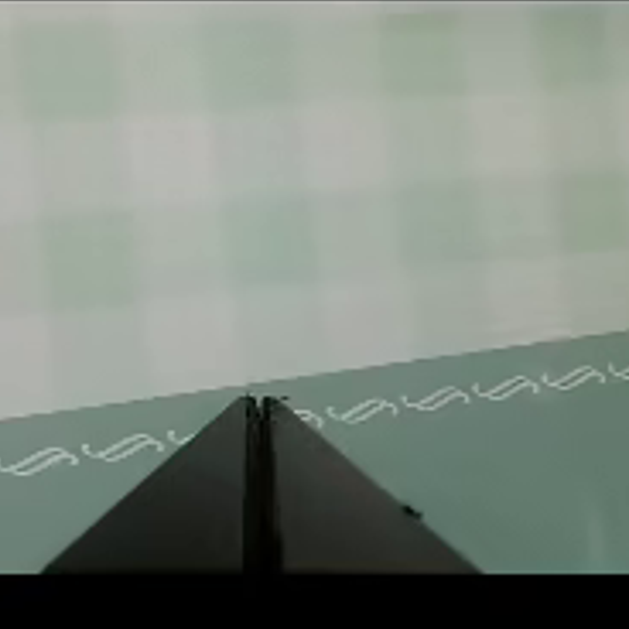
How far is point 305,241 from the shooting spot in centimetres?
35.2

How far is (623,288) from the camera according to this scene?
39.3cm

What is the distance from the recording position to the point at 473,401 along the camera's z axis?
37.2 centimetres

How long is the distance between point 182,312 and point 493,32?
0.629 feet

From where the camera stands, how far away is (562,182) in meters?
0.386

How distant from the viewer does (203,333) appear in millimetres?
340

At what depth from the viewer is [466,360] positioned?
0.372 m

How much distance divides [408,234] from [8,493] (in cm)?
19.9

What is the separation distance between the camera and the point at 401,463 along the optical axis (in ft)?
1.190

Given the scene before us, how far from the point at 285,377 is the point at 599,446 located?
15.3 cm

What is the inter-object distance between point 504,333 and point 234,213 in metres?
0.134

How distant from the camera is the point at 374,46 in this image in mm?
362

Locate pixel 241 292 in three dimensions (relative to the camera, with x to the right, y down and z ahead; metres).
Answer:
(-0.031, -0.009, 0.345)

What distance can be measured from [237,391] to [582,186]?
0.615 feet

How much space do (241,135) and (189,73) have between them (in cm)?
3.3

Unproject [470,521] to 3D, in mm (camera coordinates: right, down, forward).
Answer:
(69, 92, 370)

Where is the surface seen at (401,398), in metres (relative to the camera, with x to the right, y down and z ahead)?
(0.038, 0.037, 0.363)

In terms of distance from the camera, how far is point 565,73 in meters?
0.388
